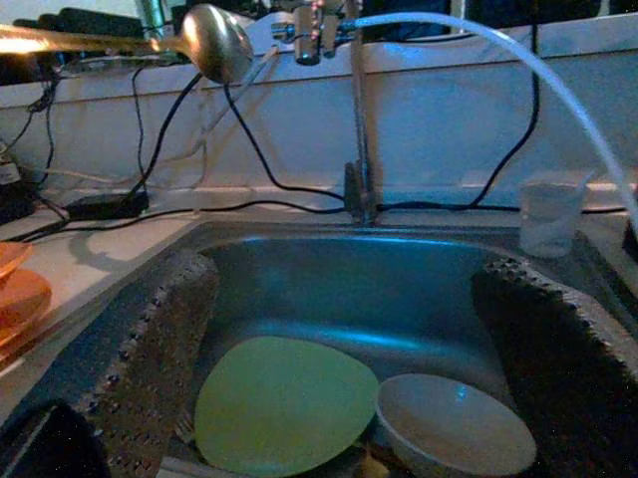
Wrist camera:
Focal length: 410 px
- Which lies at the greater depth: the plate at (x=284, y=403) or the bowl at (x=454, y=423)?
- The plate.
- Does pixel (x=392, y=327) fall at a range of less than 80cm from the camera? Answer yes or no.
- Yes.
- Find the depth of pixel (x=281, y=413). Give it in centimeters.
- Approx. 46.8cm.
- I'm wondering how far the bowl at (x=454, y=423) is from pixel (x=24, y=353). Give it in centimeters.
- Approx. 42.3cm.
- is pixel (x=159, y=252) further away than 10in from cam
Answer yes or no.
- Yes.
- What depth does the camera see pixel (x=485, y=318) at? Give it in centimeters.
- Approx. 9.5cm.
